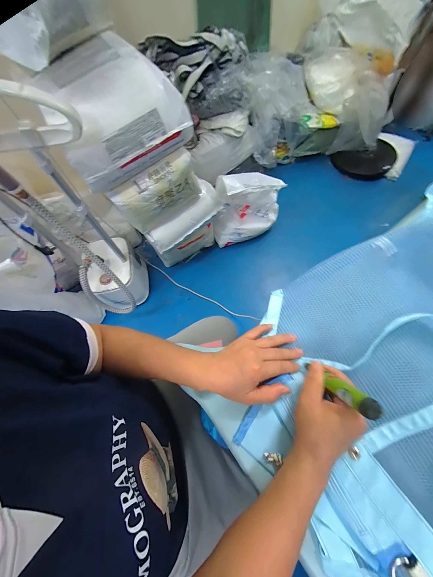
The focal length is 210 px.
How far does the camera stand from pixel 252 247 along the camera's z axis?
128.5 centimetres

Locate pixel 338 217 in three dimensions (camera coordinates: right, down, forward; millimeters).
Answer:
(936, -547, 1640)

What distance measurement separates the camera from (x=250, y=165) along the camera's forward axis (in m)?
1.11

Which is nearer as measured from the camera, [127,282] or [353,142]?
[127,282]

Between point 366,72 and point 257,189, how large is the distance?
95.2cm

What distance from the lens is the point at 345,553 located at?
0.751ft

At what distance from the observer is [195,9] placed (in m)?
0.88

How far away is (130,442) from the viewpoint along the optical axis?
242mm

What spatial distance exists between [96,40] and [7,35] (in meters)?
0.24

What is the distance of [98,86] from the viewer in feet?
1.71

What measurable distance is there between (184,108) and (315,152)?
1125 millimetres

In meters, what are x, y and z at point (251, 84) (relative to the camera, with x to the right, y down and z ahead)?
(0.157, -0.918, 0.958)

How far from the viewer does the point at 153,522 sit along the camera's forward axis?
0.21m

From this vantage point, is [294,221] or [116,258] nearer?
[116,258]

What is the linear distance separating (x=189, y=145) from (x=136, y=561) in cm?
111.9

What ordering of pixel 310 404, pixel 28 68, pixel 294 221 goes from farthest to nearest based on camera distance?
pixel 294 221
pixel 28 68
pixel 310 404

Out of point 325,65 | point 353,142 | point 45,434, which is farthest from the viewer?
point 353,142

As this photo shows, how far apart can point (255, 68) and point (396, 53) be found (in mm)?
672

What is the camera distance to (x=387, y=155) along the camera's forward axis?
1339 millimetres

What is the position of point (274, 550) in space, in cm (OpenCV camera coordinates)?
(5.6, 25.5, 20.8)

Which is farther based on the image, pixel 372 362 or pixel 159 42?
pixel 159 42

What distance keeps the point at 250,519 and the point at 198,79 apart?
3.948 ft

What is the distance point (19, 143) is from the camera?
46.6 centimetres
